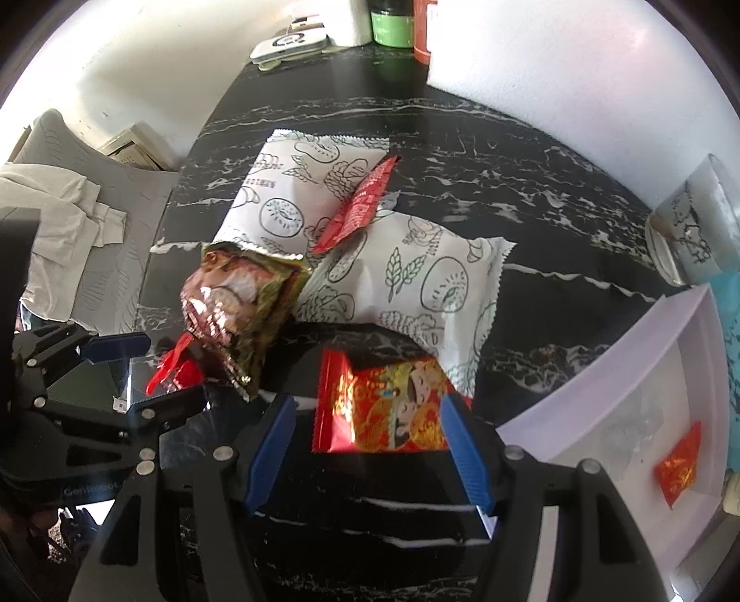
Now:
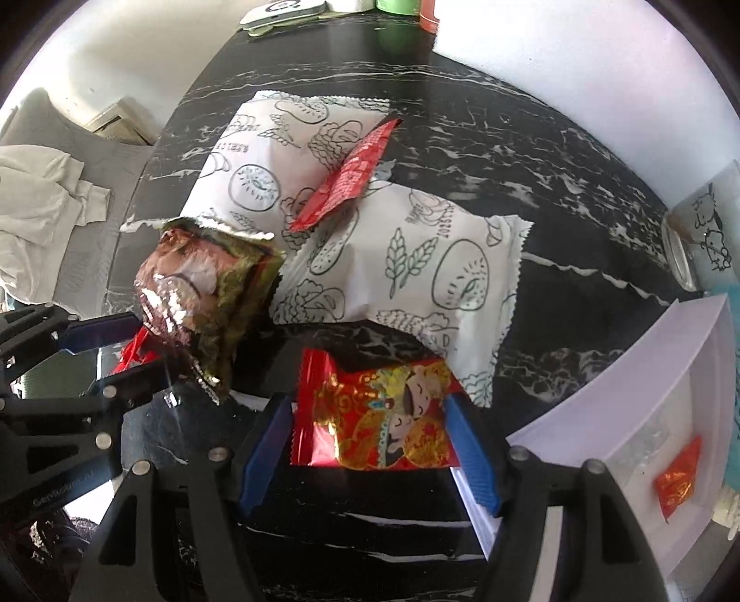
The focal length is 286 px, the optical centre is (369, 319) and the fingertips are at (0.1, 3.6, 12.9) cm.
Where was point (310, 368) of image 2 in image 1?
[329, 366]
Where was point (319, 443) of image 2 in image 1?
[337, 431]
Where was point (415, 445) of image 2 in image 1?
[419, 430]
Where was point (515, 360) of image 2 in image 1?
[506, 357]
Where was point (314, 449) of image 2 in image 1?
[332, 436]
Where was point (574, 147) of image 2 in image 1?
[556, 164]
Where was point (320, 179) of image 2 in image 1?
[335, 210]
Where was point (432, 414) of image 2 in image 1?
[432, 402]
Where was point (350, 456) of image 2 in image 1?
[364, 439]
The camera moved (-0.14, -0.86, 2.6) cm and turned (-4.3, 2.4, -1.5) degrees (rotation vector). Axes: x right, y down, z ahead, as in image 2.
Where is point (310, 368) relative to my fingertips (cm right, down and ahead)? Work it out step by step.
In image 1: (329, 366)
Lens distortion: small
Corrected for the turn = (329, 366) rotated by (4.3, -2.4, 1.5) degrees = (316, 343)
Disparity in y = 343 - 368 = -25 px
Pixels from centre = 343 - 319 = 24 px
Depth = (focal length × move down - pixels from centre × move ahead) / disparity = (286 × (-0.86) - 24 × 2.6) / (-25) = (-245.96 - 62.4) / (-25) = -308.36 / (-25) = 12.3 cm
Right of the camera = (x - centre x) × depth / focal length = (310 - 369) × 12.3 / 286 = -2.5 cm
Down from the camera = (y - centre y) × depth / focal length = (368 - 319) × 12.3 / 286 = 2.1 cm
From the fingertips = (right, down, depth) - fingertips = (-2.5, 2.1, 12.3) - (0.1, 3.6, 12.9) = (-2.6, -1.5, -0.6) cm
Between the fingers? maybe
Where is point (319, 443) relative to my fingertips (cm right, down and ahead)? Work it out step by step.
In image 1: (337, 431)
Lens distortion: too large to triangulate
Depth ≈ 11.1 cm
Right of the camera ≈ -2.1 cm
Down from the camera ≈ 5.3 cm
From the fingertips = (right, down, depth) - fingertips = (-2.1, 5.3, 11.1) - (0.1, 3.6, 12.9) = (-2.2, 1.7, -1.8) cm
Between the fingers? maybe
